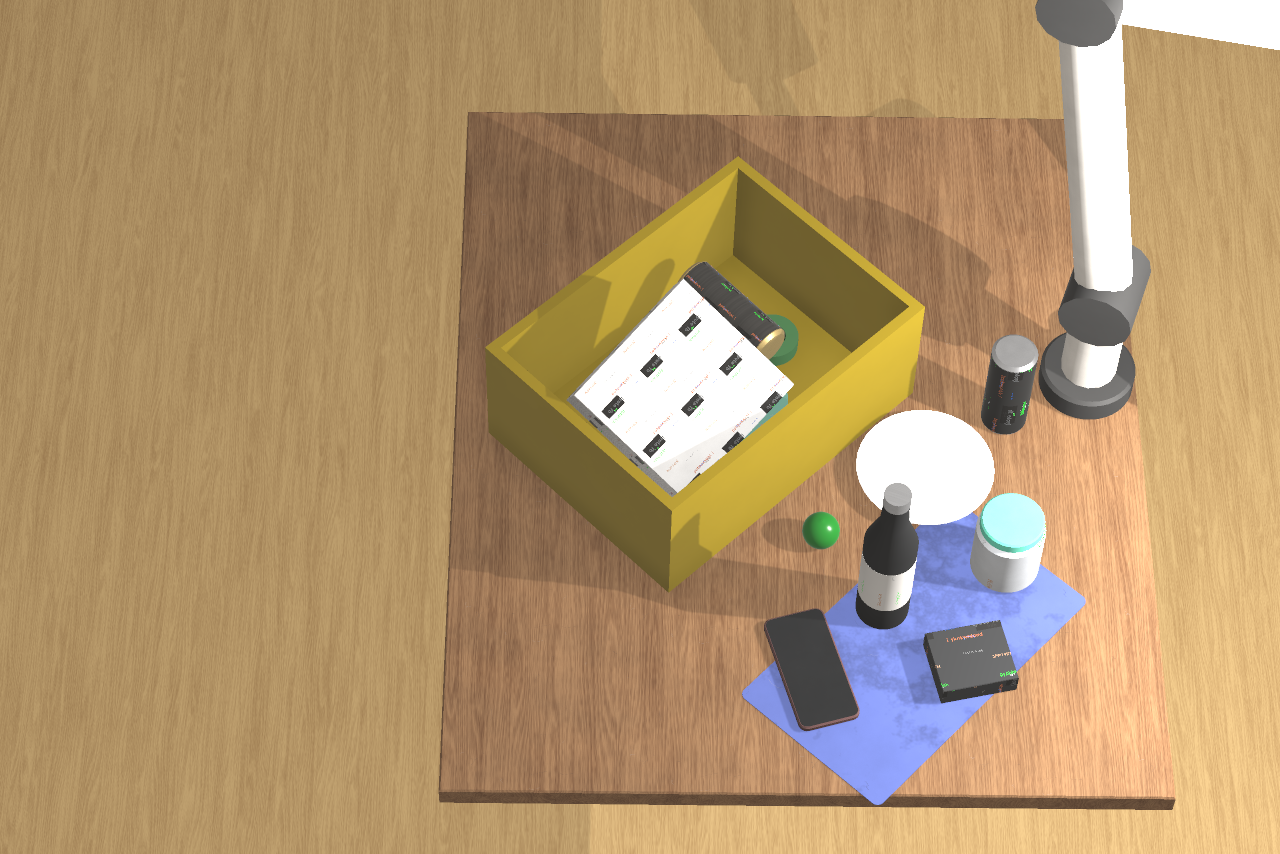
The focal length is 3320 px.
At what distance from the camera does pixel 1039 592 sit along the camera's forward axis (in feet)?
12.295

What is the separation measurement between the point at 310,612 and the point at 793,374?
1.169 meters

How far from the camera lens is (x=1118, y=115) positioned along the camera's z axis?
11.488 feet

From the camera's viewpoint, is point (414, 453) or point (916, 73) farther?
point (916, 73)

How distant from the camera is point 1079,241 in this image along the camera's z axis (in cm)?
366.5

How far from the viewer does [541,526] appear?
378.9 cm

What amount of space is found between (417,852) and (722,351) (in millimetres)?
1202

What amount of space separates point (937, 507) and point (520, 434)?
48.4cm

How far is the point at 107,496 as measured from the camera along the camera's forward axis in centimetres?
492.5

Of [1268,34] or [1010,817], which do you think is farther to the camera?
[1010,817]

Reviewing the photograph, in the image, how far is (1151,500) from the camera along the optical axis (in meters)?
4.947

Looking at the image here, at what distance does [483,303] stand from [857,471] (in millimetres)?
503

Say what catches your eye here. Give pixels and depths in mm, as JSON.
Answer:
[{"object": "jar", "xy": [1008, 543], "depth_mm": 3667}, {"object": "ball", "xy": [820, 530], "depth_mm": 3745}]

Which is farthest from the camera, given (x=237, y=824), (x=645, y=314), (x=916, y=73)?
(x=916, y=73)

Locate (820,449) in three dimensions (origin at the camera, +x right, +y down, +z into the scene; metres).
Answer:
(0.207, 0.026, 3.802)

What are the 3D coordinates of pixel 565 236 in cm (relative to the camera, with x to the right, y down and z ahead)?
(-9.0, -23.1, 402.4)

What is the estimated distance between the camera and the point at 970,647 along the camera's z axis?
3.675 metres

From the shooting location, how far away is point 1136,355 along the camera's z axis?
16.720 feet
